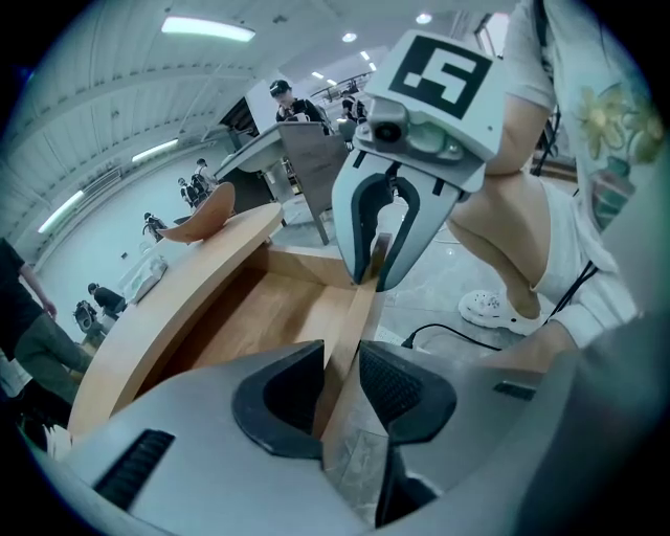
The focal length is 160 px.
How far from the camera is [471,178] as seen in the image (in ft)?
0.268

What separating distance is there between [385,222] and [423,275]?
21.64 inches

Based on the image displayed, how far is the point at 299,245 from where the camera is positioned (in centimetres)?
120.5

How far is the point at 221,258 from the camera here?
0.171 m

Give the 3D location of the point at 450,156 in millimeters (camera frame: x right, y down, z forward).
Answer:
(73, -72, 78)

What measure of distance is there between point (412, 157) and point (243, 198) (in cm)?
146.4

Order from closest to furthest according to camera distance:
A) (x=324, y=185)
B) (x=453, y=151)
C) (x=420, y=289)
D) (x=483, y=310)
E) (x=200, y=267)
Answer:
(x=453, y=151), (x=200, y=267), (x=483, y=310), (x=420, y=289), (x=324, y=185)

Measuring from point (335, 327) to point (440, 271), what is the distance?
620 mm

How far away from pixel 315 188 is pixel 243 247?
860 millimetres

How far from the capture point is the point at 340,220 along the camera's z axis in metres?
0.127

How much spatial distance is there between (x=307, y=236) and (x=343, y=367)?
126.6 centimetres

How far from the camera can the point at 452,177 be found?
0.088 m

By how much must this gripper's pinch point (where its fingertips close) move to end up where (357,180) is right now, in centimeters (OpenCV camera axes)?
(0.7, -12.1, 0.6)

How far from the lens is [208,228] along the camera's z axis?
12.39 inches

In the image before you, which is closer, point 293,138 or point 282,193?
point 293,138

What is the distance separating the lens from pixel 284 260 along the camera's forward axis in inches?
8.93

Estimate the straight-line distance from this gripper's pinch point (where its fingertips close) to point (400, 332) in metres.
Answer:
0.448

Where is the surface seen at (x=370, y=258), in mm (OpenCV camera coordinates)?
(28, -7, 141)

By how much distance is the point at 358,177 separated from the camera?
4.54 inches

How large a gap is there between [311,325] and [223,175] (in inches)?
51.93

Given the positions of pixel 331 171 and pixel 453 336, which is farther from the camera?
pixel 331 171

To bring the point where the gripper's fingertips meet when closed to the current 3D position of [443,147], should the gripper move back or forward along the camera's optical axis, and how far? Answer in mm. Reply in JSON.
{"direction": "back", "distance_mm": 33}

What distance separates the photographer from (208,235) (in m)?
0.333

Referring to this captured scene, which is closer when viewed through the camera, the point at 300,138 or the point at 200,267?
the point at 200,267

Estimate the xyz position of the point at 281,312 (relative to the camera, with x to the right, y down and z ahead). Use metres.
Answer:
(-0.076, 0.062, 0.195)

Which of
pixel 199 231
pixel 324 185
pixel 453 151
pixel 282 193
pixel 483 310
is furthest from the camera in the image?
pixel 282 193

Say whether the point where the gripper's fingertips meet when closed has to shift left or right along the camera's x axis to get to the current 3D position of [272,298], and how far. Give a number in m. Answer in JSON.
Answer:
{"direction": "left", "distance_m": 0.102}
